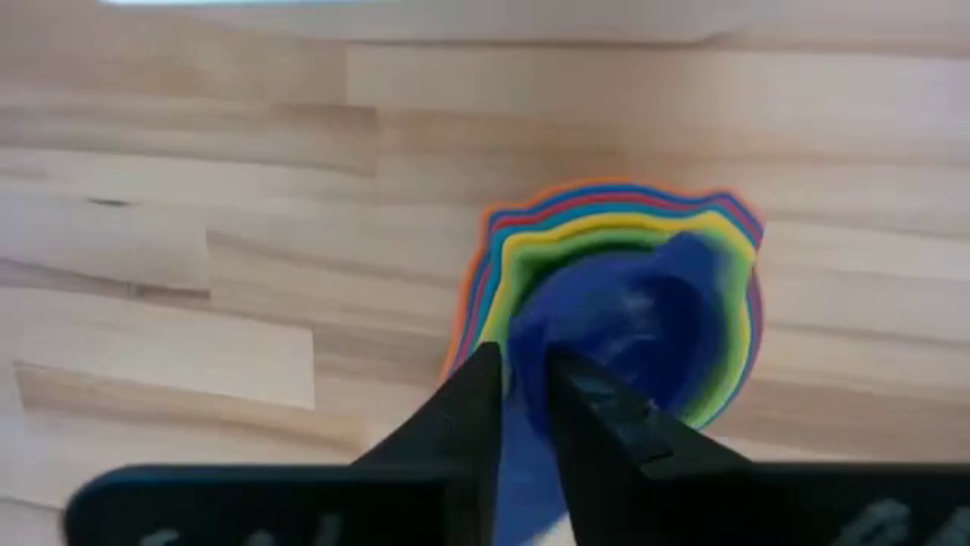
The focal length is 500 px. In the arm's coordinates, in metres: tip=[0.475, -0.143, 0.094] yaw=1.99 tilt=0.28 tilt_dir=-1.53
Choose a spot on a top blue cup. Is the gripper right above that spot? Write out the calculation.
Top blue cup: at (644, 334)
Where the gripper would land: (534, 349)
Gap right in the image ≈ 0.025 m
Gap up in the image ≈ 0.002 m
Image right, in the arm's axes = (cos(yaw), sin(yaw)) = (cos(1.99), sin(1.99)) = (-0.407, 0.913)
Image up, in the arm's axes = (-sin(yaw), cos(yaw)) = (-0.913, -0.407)
Move = gap right × image right + gap up × image up = 0.025 × (-0.407, 0.913) + 0.002 × (-0.913, -0.407) = (-0.012, 0.022) m
Target = tip + move = (0.475, -0.143) + (-0.012, 0.022) = (0.463, -0.121) m
Length of the move = √((-0.012)² + 0.022²) = 0.025 m
Lined up (within 0.02 m)? 0.025 ≥ 0.02, so no
